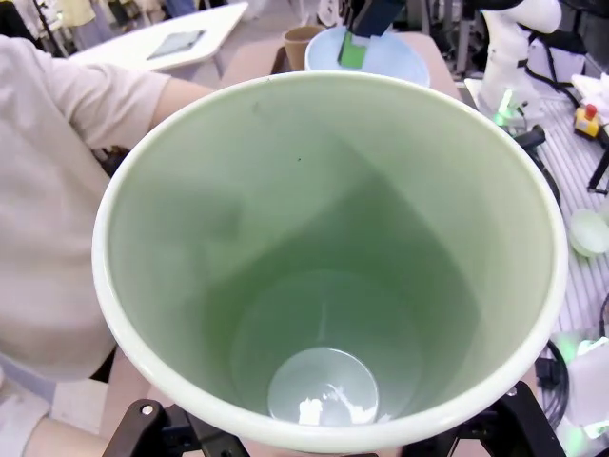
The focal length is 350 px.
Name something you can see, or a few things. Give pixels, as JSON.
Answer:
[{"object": "pale green cup", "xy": [324, 238]}]

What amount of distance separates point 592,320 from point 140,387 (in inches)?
31.74

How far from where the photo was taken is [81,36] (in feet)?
8.50

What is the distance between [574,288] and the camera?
54.0cm

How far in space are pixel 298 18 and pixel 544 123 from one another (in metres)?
3.19

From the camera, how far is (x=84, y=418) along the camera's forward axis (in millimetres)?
1200

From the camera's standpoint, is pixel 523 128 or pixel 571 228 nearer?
pixel 571 228

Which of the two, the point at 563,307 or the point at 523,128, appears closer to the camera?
the point at 563,307

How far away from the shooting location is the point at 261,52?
3.038 feet

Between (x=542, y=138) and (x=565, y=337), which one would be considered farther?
(x=542, y=138)

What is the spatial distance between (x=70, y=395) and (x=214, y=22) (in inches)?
71.92

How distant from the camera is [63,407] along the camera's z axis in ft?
4.04

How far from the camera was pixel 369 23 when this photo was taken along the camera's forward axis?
0.779 ft

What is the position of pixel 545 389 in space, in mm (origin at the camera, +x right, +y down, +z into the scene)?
(398, 257, 427)

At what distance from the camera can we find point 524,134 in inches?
28.86

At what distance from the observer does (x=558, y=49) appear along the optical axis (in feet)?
5.12

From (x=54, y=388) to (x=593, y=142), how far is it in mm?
2432

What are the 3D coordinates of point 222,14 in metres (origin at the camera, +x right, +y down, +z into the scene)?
(-0.362, -0.970, 1.294)
